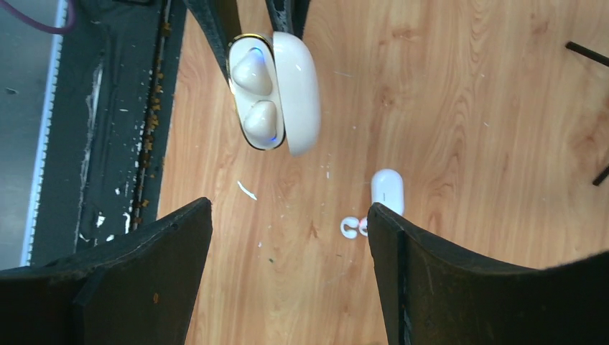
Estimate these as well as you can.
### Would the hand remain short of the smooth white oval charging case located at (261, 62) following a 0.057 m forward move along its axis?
no

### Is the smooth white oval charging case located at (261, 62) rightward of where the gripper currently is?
no

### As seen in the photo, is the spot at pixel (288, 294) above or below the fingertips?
below

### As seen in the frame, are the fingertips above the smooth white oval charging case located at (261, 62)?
no

